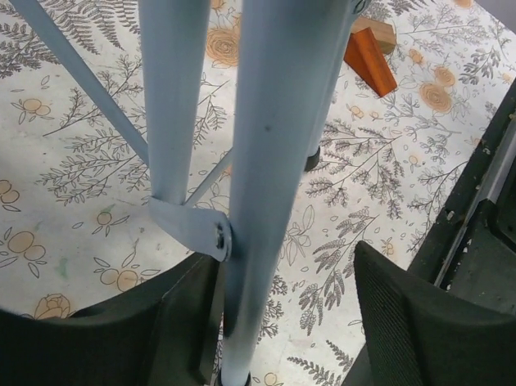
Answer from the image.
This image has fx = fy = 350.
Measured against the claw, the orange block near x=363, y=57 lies right.
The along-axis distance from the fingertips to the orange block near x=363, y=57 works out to 239 millimetres.
